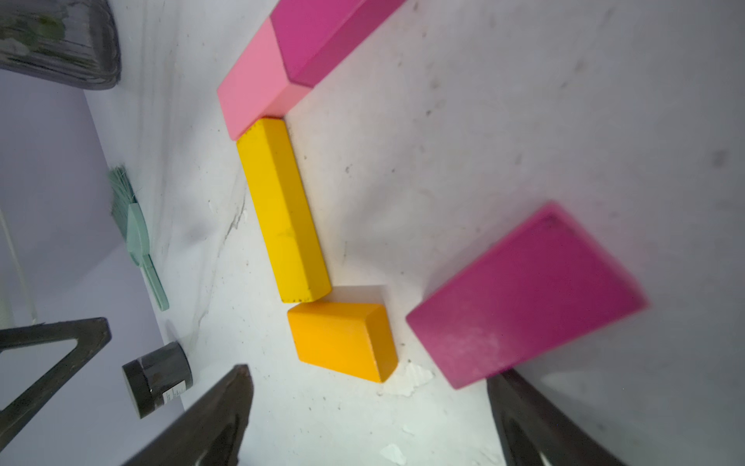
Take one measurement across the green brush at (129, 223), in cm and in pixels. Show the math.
Physical span: about 20.2 cm
Opposite edges: (109, 171), (164, 310)
Apparent span = sqrt((164 - 109)^2 + (310 - 171)^2) = 149 px
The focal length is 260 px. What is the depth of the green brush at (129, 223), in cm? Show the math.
Distance = focal length * physical span / apparent span = 260 * 20.2 / 149 = 35.2 cm
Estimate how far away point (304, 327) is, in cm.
14.1
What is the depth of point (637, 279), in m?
0.07
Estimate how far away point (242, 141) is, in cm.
14.2
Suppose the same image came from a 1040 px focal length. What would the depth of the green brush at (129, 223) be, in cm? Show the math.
Distance = focal length * physical span / apparent span = 1040 * 20.2 / 149 = 141.0 cm
